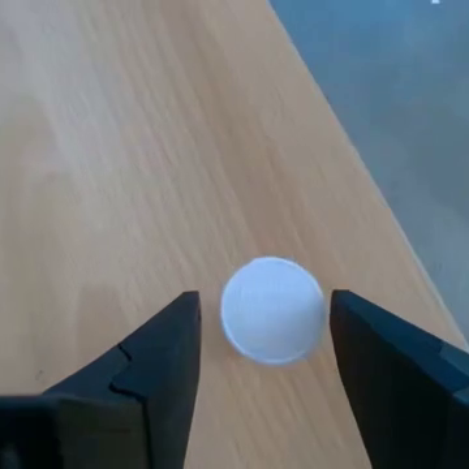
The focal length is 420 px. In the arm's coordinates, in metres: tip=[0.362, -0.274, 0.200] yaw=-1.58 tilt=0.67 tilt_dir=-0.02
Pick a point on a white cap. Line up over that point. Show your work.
White cap: pixel (271, 309)
Where the gripper would land: (274, 307)
Gap right in the picture ~ -0.002 m
Gap up in the picture ~ -0.001 m
Picture right, in the arm's axes = (cos(yaw), sin(yaw)) = (cos(-1.58), sin(-1.58)) = (-0.009, -1.000)
Picture up, in the arm's axes = (-sin(yaw), cos(yaw)) = (1.000, -0.009)
Move = gap right * picture right + gap up * picture up = -0.002 * (-0.009, -1.000) + (-0.001) * (1.000, -0.009) = (-0.001, 0.002) m
Target = tip + move = (0.362, -0.274) + (-0.001, 0.002) = (0.361, -0.272) m
Length of the move = sqrt((-0.001)**2 + 0.002**2) = 0.002 m
Lined up already (within 0.02 m)? 0.002 < 0.02, so yes
